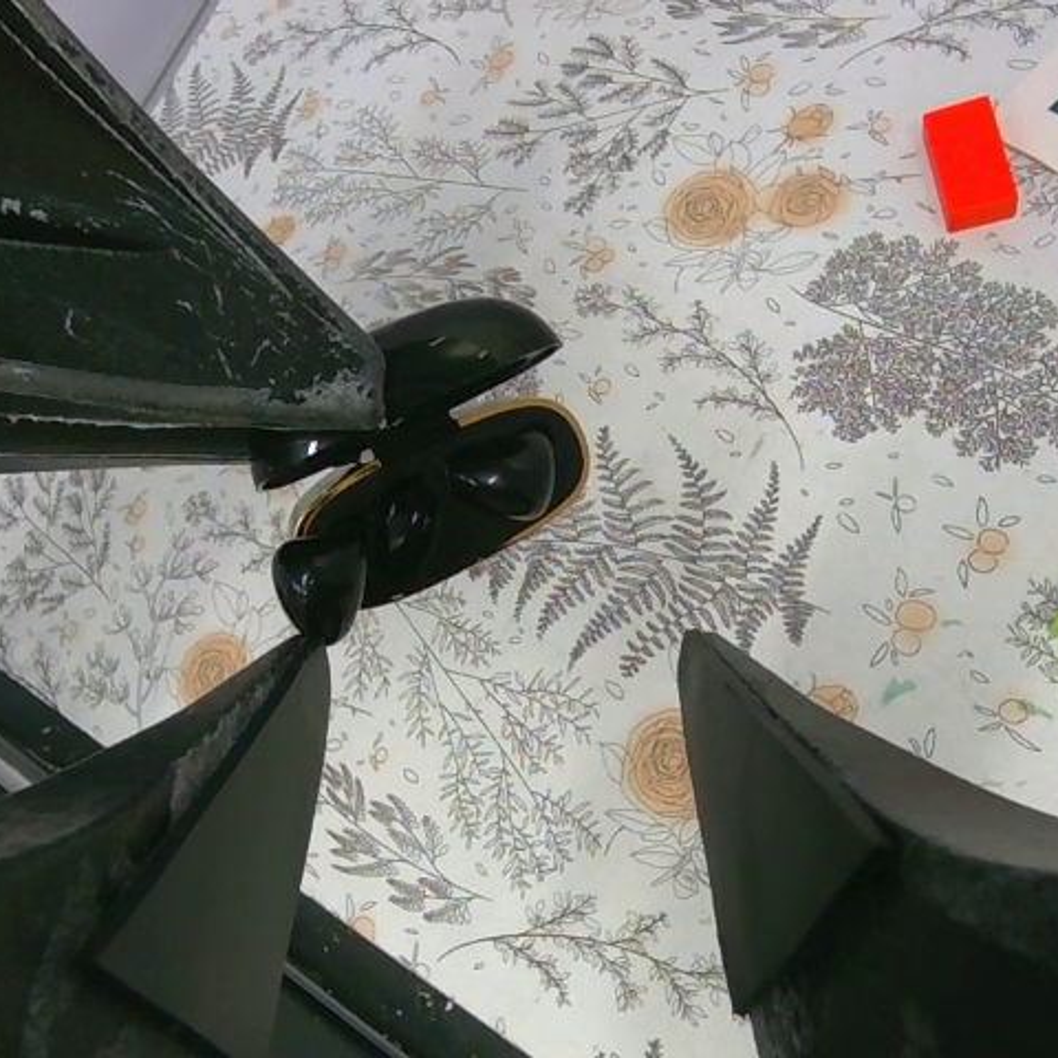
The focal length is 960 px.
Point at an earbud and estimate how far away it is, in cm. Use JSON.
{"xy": [501, 474], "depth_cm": 15.8}
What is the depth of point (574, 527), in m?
0.390
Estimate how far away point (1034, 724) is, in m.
0.306
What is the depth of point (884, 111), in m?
0.398
